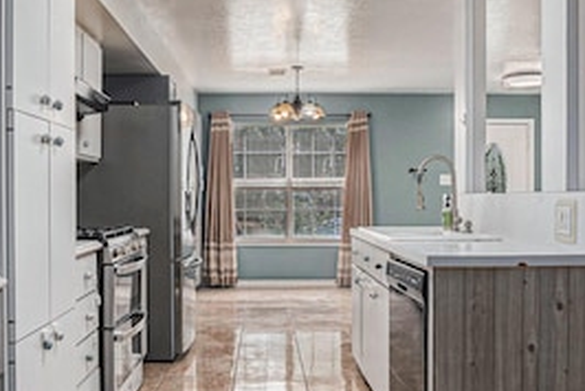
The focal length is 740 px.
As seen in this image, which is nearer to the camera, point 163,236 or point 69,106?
point 69,106

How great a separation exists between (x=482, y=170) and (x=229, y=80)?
4.24 metres

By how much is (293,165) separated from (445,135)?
1.85 metres

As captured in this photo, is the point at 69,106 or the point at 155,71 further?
the point at 155,71

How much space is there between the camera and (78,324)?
2.79 metres

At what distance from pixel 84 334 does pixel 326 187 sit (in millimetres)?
6191

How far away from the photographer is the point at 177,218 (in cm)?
461

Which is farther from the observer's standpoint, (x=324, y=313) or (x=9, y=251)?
(x=324, y=313)

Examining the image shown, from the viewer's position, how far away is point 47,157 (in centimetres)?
245

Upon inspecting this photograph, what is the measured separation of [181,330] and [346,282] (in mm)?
4064

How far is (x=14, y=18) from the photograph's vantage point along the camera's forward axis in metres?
2.16

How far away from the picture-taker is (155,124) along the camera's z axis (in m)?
4.56

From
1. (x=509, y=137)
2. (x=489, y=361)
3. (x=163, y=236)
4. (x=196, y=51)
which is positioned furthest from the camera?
(x=509, y=137)

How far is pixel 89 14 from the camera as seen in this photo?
151 inches

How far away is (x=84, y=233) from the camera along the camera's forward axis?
3.53m

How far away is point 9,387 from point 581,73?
2389 millimetres

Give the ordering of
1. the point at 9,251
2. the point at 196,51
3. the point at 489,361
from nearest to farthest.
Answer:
the point at 9,251
the point at 489,361
the point at 196,51

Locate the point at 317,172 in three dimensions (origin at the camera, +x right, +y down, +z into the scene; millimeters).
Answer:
(300, -273, 8966)

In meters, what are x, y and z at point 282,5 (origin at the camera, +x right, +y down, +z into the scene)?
(-0.07, -1.27, 4.98)

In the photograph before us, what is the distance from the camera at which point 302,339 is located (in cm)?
548

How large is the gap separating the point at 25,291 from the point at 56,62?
82 centimetres

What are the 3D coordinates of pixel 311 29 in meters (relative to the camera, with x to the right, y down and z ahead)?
(0.14, -1.25, 5.62)

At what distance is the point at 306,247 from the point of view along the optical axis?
889 centimetres
